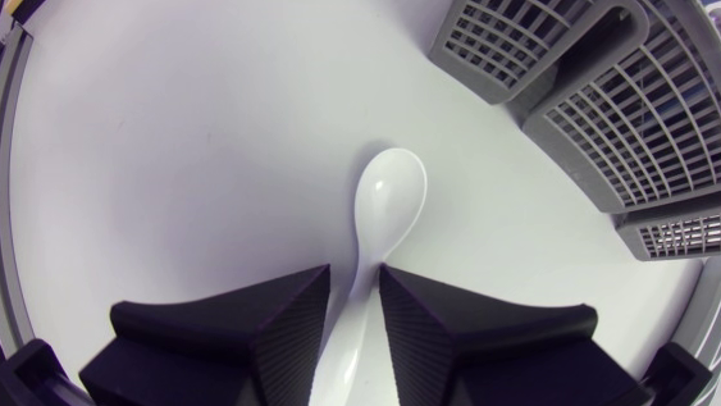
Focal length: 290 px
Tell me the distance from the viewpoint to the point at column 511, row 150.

It's 13.4 centimeters away.

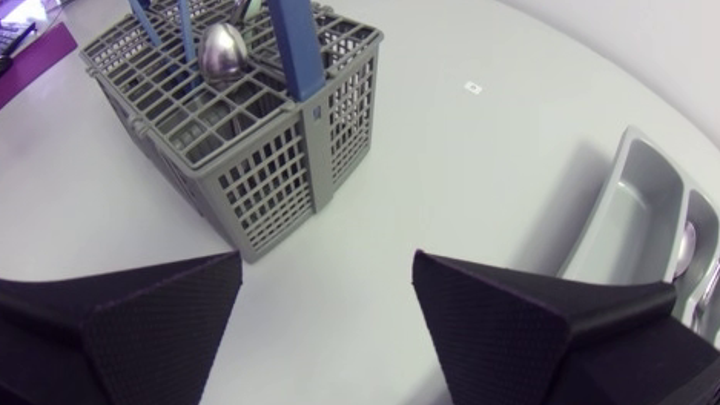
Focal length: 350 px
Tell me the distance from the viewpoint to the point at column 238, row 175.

It's 16.8 centimeters away.

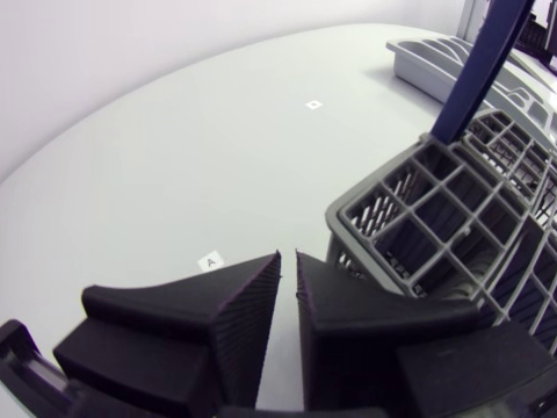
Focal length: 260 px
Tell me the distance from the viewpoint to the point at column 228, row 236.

It's 21.4 centimeters away.

